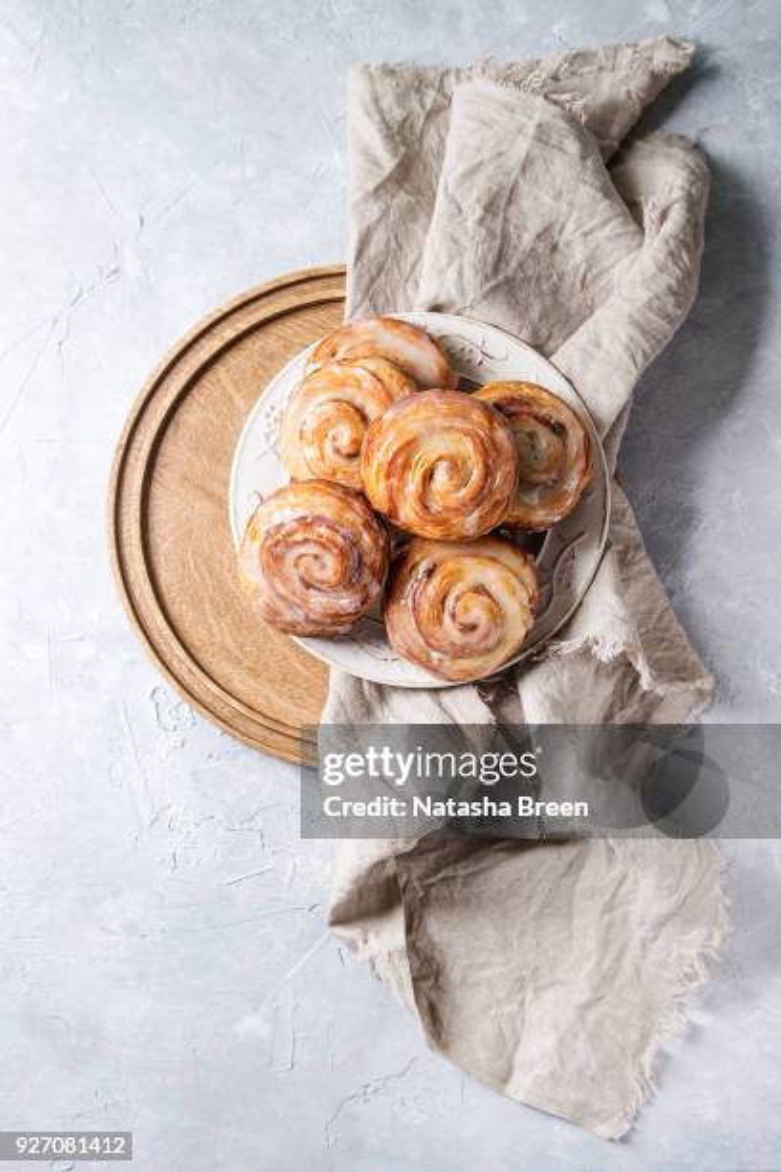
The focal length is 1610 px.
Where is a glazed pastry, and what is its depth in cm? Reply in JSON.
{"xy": [314, 558], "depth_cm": 96.5}
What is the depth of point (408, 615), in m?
0.986
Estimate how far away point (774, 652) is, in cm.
110.6
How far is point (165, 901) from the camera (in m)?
1.142
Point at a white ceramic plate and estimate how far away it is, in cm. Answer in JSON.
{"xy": [556, 550], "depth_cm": 103.0}
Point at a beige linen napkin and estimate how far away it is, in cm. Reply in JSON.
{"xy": [600, 315], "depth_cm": 104.5}
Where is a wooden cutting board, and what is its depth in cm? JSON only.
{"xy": [198, 516], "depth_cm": 107.8}
